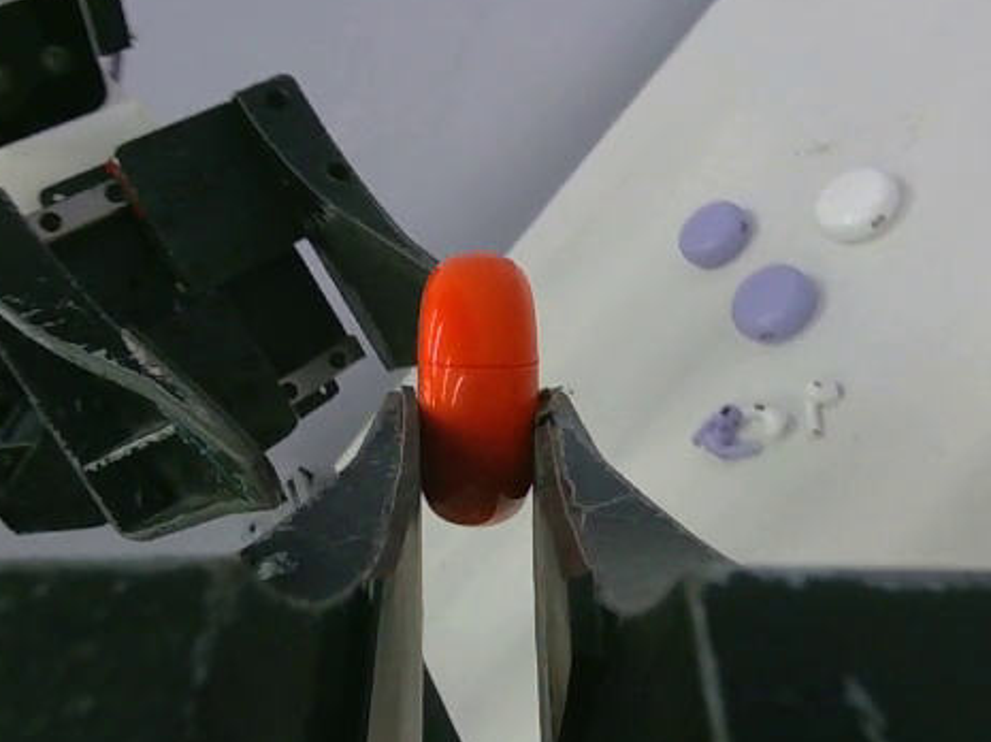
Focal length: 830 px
If this photo were turned upside down, would the lilac earbud at 778,297 show up to the left or right of the orange earbud at 480,335?
left
After the wrist spins the camera half a turn around its viewing axis, where would the orange earbud at 480,335 be relative to the lilac earbud at 778,297: left or right?
right
